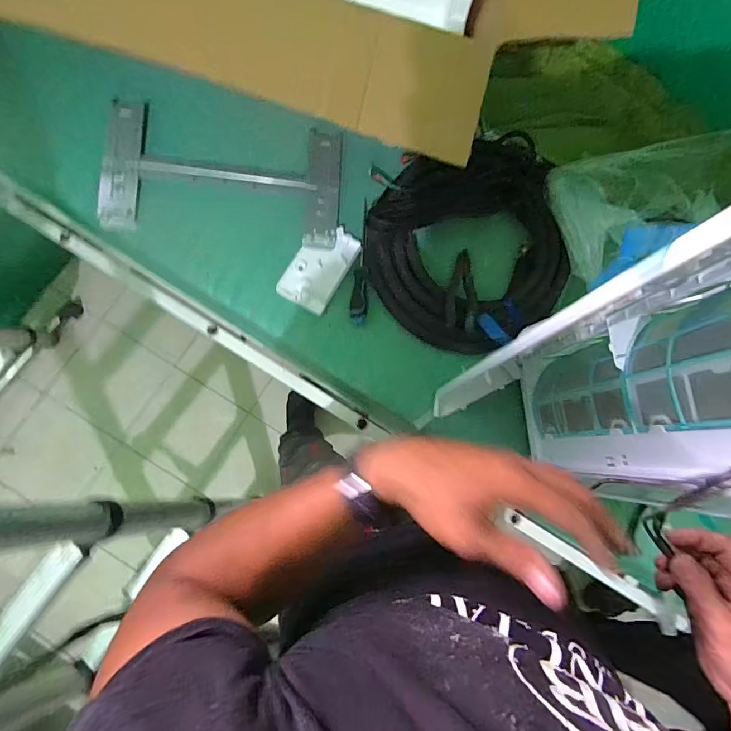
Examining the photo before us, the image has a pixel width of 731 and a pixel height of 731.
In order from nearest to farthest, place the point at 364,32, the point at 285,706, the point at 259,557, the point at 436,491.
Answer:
the point at 285,706
the point at 436,491
the point at 259,557
the point at 364,32

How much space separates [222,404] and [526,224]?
41.52 inches

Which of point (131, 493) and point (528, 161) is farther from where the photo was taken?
point (131, 493)

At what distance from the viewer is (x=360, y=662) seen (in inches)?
8.68

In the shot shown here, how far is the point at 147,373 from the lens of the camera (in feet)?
4.558

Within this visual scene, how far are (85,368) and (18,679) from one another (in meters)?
0.904

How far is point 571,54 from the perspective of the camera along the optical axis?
89.0 cm

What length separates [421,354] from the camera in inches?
30.82

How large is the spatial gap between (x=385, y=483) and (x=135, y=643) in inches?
8.03

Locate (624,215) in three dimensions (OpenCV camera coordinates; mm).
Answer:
(491, -285, 802)

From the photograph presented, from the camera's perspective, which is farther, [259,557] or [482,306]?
[482,306]

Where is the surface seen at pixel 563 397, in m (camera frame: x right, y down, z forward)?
(0.323, 0.052, 0.691)

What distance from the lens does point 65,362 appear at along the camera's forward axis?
4.478ft

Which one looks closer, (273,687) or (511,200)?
(273,687)

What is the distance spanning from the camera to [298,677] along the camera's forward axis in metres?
0.210

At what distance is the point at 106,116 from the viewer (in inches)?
29.40

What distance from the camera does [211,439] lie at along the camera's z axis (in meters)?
1.390

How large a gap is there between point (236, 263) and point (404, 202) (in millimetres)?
327

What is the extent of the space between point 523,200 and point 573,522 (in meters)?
0.715

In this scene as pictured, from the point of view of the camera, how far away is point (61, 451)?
1403 mm

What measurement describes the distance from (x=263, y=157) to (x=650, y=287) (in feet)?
2.325

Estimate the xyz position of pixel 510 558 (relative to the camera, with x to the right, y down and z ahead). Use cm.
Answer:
(9.5, 12.6, 27.6)

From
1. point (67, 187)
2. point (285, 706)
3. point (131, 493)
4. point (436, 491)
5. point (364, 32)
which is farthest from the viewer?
point (131, 493)
